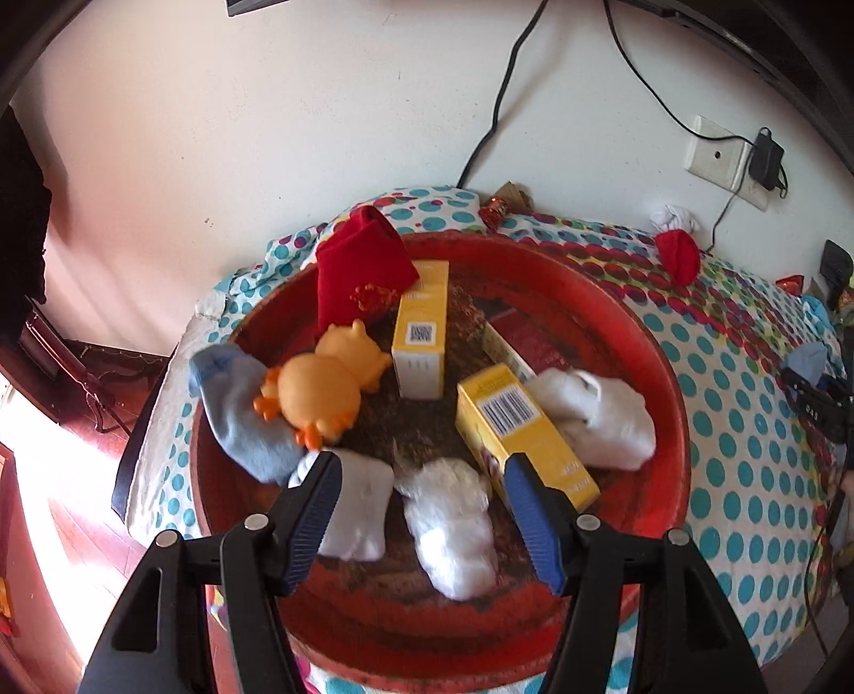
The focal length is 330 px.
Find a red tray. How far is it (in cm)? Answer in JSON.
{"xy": [662, 374], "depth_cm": 18.2}
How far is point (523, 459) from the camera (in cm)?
10.4
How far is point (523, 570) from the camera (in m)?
0.154
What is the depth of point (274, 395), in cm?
16.7
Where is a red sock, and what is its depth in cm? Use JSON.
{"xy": [358, 273], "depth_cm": 18.1}
